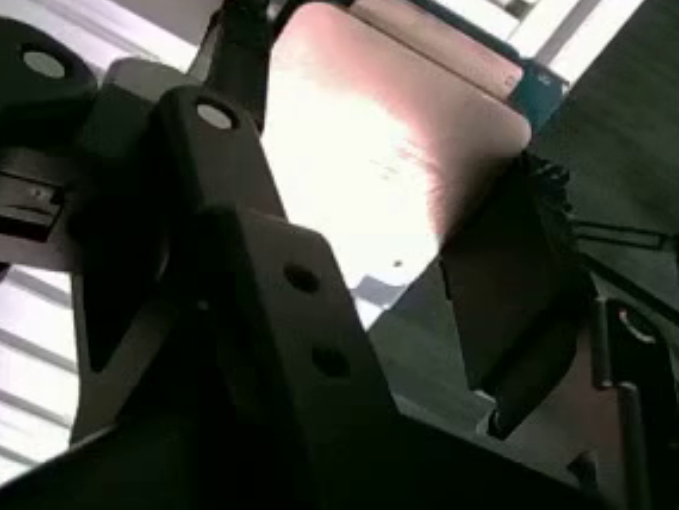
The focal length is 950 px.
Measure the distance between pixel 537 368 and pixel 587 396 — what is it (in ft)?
0.07

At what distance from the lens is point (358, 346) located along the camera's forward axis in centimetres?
8.2

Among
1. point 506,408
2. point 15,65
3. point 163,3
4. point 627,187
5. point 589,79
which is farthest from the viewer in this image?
point 627,187

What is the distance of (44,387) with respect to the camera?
508 mm

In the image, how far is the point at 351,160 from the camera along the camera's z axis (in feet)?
0.48

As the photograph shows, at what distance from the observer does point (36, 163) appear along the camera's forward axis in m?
0.10

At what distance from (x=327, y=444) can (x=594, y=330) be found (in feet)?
0.19

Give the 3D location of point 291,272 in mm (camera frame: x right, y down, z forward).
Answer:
(-4, 2, 87)

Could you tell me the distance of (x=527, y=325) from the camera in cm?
13.3

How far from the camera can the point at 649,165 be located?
142.1 centimetres

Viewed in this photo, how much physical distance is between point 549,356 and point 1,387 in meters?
0.44

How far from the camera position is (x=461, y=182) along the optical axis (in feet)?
0.49

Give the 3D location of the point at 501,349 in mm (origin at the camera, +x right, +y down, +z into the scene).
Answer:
(23, 13, 136)

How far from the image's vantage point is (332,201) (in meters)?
0.15

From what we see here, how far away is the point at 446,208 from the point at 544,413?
0.146 feet

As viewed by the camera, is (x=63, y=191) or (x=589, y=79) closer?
(x=63, y=191)

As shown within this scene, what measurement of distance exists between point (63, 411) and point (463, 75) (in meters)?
0.43

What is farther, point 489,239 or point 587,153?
point 587,153

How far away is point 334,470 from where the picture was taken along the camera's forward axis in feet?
0.23

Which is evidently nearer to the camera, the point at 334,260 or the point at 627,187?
the point at 334,260

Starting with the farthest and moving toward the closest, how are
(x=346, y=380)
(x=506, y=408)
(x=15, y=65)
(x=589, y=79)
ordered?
(x=589, y=79), (x=506, y=408), (x=15, y=65), (x=346, y=380)

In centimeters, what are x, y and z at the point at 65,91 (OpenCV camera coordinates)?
(-3.0, -1.8, 10.0)

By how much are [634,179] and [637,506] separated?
141.9 cm
